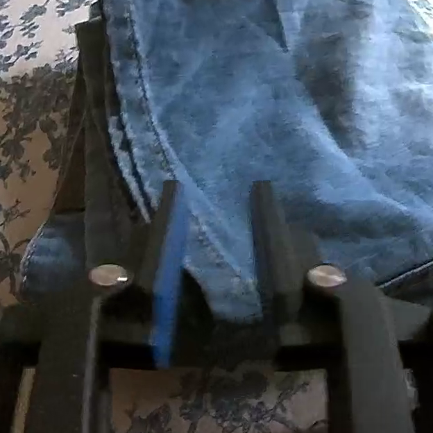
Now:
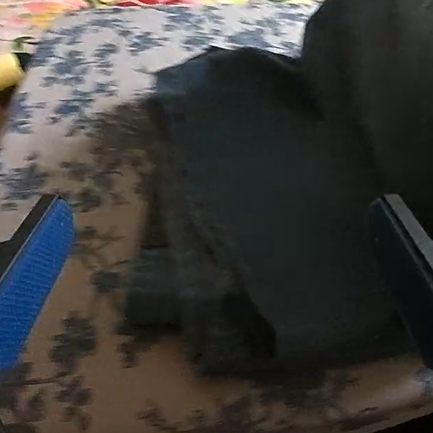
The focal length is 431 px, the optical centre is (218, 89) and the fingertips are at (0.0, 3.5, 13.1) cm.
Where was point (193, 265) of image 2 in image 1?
[109, 230]
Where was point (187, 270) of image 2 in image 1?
[100, 238]
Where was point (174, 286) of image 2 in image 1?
[82, 258]
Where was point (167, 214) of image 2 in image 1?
[87, 169]
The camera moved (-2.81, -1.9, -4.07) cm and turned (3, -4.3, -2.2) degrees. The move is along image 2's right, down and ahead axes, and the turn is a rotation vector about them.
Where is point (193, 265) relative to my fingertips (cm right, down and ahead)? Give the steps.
Same point in image 1: (109, 230)
Lens distortion: too large to triangulate
Depth by eye ≈ 20.8 cm
Right of the camera ≈ -1.3 cm
Down from the camera ≈ 9.0 cm
Offset = (right, down, depth) - fingertips = (-1.3, 9.0, 20.8) - (0.0, 3.5, 13.1) = (-1.3, 5.5, 7.7) cm
Between the fingers? no
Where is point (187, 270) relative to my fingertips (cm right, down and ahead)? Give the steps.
Same point in image 1: (100, 238)
Lens distortion: too large to triangulate
Depth by eye ≈ 20.5 cm
Right of the camera ≈ -1.6 cm
Down from the camera ≈ 9.2 cm
Offset = (right, down, depth) - fingertips = (-1.6, 9.2, 20.5) - (0.0, 3.5, 13.1) = (-1.6, 5.7, 7.4) cm
Between the fingers? no
